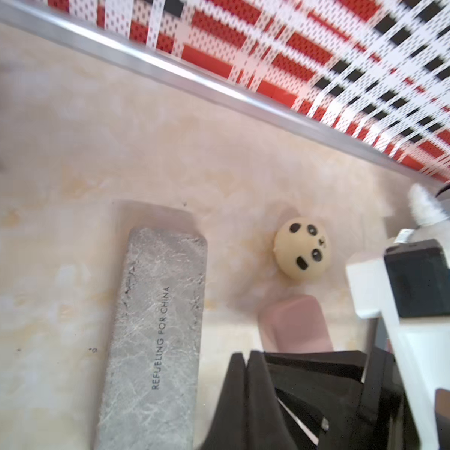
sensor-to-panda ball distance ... 11 inches.
